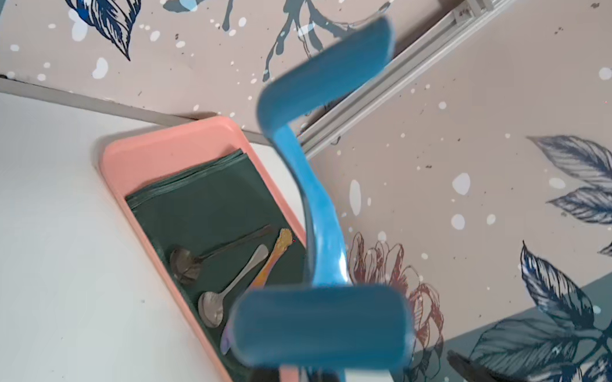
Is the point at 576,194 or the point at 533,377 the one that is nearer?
the point at 576,194

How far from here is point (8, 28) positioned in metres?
0.37

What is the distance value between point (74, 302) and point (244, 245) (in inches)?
8.80

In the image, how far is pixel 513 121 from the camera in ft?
2.10

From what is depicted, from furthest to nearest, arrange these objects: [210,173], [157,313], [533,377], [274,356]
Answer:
[533,377]
[210,173]
[157,313]
[274,356]

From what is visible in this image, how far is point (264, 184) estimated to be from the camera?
61.8 centimetres

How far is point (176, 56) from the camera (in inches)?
20.25

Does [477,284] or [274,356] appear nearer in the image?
[274,356]

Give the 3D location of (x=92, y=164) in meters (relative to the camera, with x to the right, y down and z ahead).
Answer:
(-0.232, -0.029, 0.416)

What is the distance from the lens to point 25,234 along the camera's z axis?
336 mm

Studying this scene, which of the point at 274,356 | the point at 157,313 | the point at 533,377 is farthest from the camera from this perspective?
the point at 533,377

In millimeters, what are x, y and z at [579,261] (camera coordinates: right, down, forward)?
(397, 93, 597)

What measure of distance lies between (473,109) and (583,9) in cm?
20.4

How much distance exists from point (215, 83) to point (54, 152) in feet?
0.89

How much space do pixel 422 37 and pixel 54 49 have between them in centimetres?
57.0

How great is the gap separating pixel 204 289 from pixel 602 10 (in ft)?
2.19

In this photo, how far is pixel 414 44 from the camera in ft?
2.28

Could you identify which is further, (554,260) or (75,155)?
(554,260)

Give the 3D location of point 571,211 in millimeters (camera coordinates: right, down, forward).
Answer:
(392, 25, 600)

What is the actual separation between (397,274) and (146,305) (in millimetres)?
485

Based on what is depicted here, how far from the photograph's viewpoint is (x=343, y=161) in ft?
2.69

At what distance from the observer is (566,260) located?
605 millimetres

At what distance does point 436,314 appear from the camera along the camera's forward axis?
0.71m
